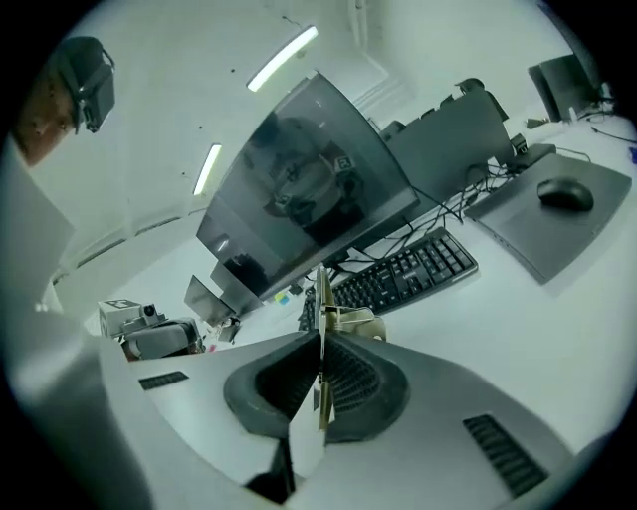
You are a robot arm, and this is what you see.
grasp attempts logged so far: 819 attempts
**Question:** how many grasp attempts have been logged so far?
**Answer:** 819 attempts

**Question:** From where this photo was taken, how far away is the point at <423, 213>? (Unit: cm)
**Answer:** 41.3

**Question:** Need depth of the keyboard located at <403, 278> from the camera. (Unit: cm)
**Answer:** 27.9

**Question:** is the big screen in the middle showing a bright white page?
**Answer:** no, it's dark with reflections on it

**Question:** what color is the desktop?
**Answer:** the desktop is white.

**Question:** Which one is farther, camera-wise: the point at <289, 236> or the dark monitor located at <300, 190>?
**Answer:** point at <289, 236>

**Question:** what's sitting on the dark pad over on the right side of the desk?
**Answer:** it's a computer mouse.

